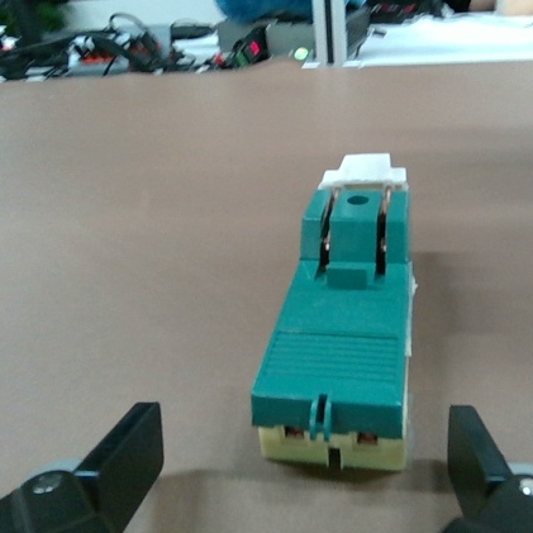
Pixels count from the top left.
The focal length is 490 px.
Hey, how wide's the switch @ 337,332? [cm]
4.4 centimeters
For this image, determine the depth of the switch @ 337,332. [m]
0.158 meters
